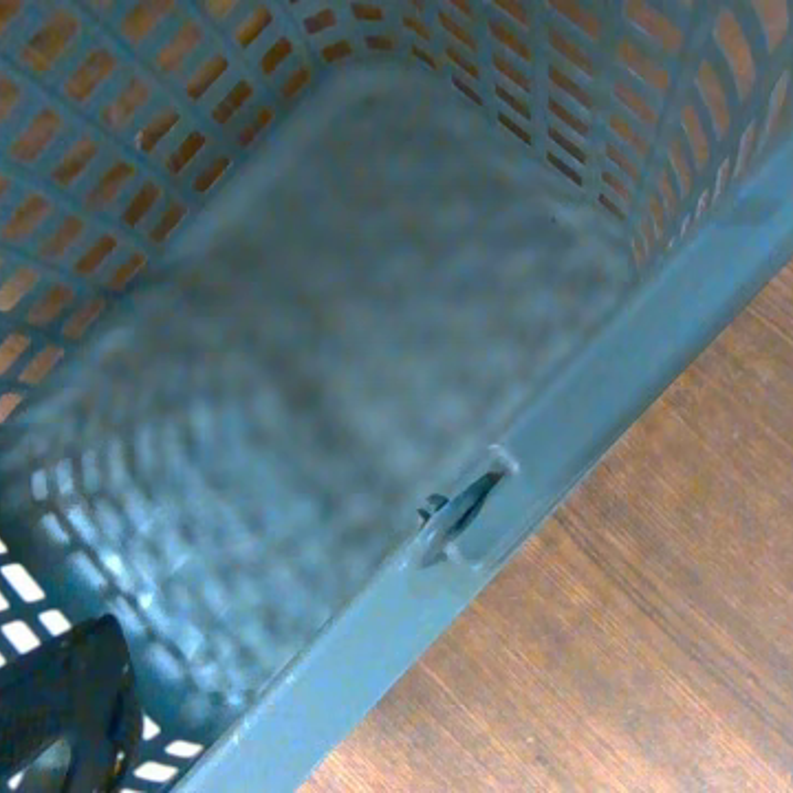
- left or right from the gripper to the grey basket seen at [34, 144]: left
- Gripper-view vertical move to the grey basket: up
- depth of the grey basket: 31.6 centimetres
